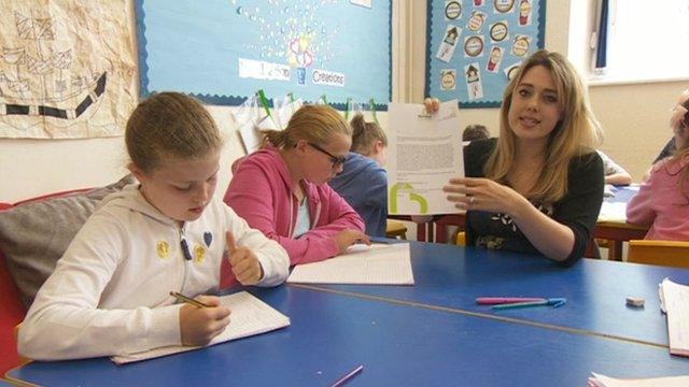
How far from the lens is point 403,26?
4.66 m

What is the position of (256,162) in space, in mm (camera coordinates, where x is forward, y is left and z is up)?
(1705, 270, 94)

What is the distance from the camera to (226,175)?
9.86 feet

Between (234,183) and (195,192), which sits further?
(234,183)

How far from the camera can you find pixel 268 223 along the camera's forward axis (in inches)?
63.1

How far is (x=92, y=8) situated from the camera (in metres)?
2.20

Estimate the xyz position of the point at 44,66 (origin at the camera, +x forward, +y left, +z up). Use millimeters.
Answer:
(2031, 1098, 467)

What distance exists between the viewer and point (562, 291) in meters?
1.29

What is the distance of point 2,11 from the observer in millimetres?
1876

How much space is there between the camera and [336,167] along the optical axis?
71.7 inches

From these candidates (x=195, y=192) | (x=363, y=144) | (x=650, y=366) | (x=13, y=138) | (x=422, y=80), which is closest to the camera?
(x=650, y=366)

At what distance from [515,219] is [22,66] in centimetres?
174

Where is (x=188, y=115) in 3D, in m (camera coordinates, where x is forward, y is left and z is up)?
(1.13, 0.32, 0.16)

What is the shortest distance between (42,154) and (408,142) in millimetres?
1393

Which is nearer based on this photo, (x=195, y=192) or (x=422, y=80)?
(x=195, y=192)

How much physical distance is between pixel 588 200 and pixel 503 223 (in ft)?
0.88

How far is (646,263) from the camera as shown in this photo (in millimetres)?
1695

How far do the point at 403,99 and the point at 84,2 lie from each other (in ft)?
9.95

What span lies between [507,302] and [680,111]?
1572 mm

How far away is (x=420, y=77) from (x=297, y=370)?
4205 mm

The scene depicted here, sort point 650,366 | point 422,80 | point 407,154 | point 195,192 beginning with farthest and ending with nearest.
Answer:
point 422,80
point 407,154
point 195,192
point 650,366

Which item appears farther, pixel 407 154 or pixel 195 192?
pixel 407 154

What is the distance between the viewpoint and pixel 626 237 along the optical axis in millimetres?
2326
